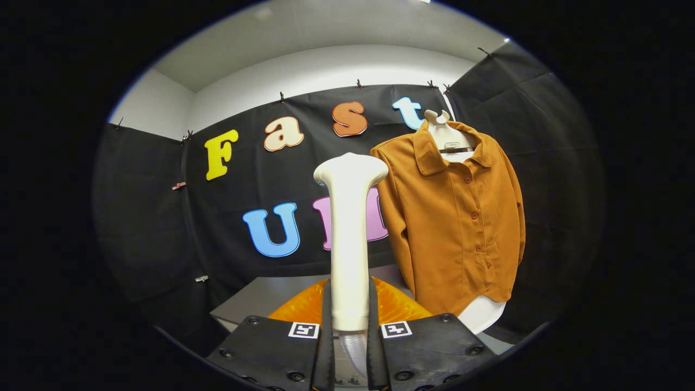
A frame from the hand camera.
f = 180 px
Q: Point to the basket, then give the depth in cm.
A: The camera can't see the basket from here.
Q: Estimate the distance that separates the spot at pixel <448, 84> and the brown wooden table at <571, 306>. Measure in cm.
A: The camera can't see the brown wooden table from here.
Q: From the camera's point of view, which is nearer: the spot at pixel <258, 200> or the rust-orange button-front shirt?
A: The rust-orange button-front shirt
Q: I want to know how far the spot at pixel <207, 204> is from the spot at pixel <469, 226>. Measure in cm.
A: 123.1cm
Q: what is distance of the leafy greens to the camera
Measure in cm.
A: I can't spot any leafy greens.
